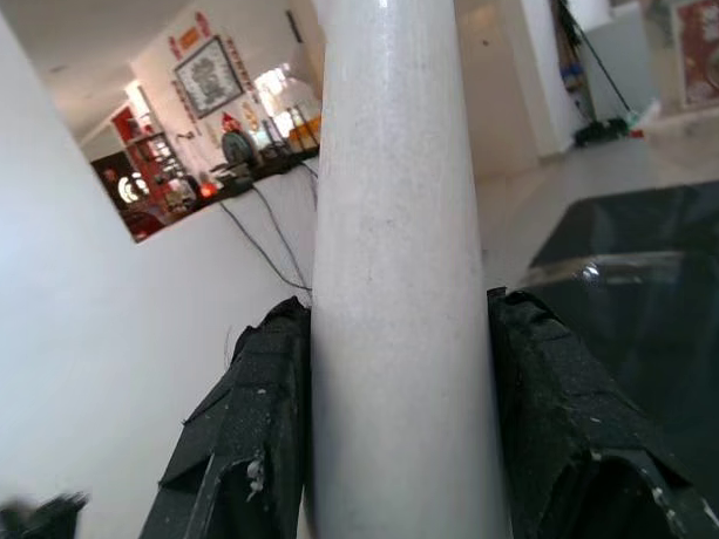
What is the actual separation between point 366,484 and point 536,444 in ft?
0.086

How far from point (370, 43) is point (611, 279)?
47.7cm

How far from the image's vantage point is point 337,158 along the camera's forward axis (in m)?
0.085

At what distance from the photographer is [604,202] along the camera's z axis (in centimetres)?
69.6

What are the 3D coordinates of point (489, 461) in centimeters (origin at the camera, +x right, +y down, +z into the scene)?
(2.1, 3.1, 7.6)

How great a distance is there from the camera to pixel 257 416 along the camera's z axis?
0.208 feet

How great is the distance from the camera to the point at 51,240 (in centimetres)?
87.7

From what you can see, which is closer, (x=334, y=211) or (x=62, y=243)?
(x=334, y=211)

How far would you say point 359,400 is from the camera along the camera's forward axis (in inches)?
2.97

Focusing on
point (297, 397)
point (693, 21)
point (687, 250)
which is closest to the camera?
point (297, 397)

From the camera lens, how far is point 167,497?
0.195 ft

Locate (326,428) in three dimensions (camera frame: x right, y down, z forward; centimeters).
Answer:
(-0.5, 2.6, 7.7)

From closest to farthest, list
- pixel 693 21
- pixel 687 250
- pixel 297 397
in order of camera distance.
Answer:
pixel 297 397 → pixel 687 250 → pixel 693 21

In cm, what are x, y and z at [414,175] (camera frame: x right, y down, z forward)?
(1.0, -1.6, 8.2)

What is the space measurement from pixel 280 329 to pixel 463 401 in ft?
0.105

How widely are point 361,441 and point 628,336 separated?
403 mm

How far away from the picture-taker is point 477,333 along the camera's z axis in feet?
0.263

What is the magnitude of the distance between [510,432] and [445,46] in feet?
0.237

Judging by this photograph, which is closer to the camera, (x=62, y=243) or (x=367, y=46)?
(x=367, y=46)

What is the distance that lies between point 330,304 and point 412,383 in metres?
0.019

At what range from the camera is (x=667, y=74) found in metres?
0.927

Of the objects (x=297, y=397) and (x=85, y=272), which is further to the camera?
(x=85, y=272)

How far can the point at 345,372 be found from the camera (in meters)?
0.077
